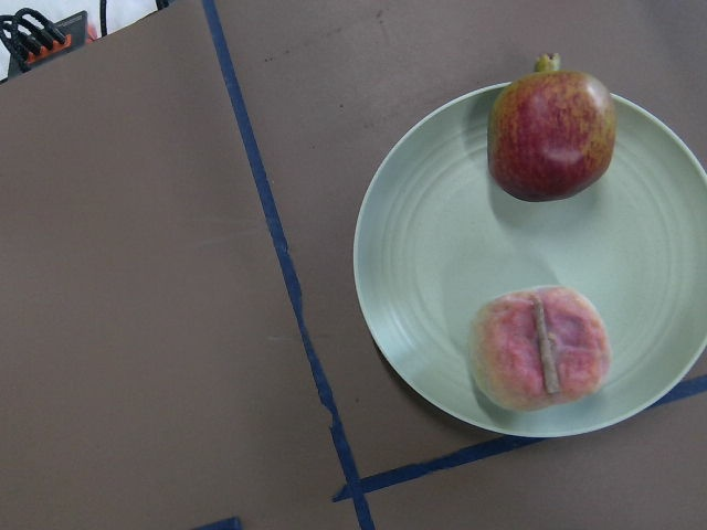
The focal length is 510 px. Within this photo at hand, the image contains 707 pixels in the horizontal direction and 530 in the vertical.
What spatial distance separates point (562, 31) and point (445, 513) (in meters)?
0.346

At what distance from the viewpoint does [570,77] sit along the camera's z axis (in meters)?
0.281

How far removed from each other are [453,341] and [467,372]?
22 mm

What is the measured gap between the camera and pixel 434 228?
1.174 feet

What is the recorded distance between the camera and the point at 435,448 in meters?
0.349

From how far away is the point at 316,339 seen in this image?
14.66 inches

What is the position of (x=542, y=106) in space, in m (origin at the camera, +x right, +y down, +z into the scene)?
(0.102, -0.085, 0.278)

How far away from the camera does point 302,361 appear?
1.223ft

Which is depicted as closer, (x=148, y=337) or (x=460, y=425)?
(x=460, y=425)

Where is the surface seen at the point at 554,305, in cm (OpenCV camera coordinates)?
(10.9, 2.3, 28.0)

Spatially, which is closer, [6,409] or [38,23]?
[6,409]

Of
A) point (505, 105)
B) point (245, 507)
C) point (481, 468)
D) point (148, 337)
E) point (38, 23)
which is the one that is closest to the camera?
point (505, 105)

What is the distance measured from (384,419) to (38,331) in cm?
28.8

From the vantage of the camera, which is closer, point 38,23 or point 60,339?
point 60,339

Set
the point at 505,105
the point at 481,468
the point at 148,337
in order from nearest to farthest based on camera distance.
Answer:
the point at 505,105
the point at 481,468
the point at 148,337

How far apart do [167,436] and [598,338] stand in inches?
12.10

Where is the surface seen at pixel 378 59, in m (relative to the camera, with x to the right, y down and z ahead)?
(0.018, -0.154, 0.385)

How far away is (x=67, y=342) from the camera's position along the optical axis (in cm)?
40.7

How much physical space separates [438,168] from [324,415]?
0.634 feet

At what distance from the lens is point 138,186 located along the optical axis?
1.345 feet

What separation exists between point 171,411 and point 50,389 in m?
0.107

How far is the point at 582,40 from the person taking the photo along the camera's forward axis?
0.359 m

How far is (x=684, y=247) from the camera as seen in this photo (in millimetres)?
321
